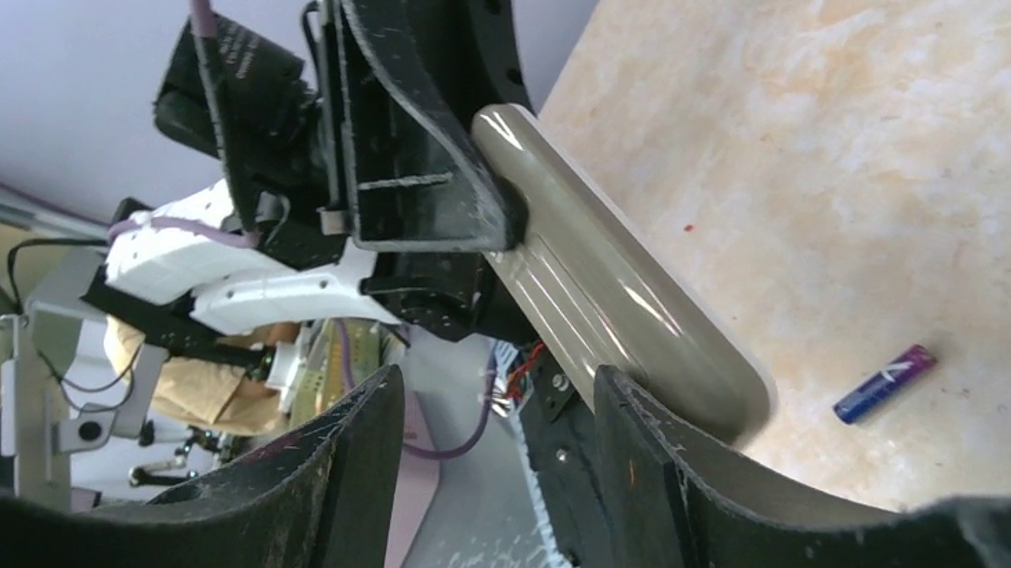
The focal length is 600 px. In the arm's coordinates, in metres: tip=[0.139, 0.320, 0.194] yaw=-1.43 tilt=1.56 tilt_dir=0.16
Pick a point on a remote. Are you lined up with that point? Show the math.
Remote: at (594, 292)
Spot straight below the gripper: (916, 505)
Error right in the picture ≈ 0.020 m (measured parallel to the ground, though from here the point appears left of the landing spot)
Error up in the picture ≈ 0.020 m
Picture right, in the arm's axes = (cos(yaw), sin(yaw)) = (cos(-1.43), sin(-1.43)) = (0.140, -0.990)
Picture up, in the arm's axes = (-sin(yaw), cos(yaw)) = (0.990, 0.140)
Move = error right × picture right + error up × picture up = 0.020 × (0.140, -0.990) + 0.020 × (0.990, 0.140) = (0.023, -0.017) m
New position = tip + move = (0.139, 0.320) + (0.023, -0.017) = (0.162, 0.303) m
Distance to move = √(0.023² + (-0.017)²) = 0.029 m
Lined up (within 0.02 m)? 0.029 ≥ 0.02, so no
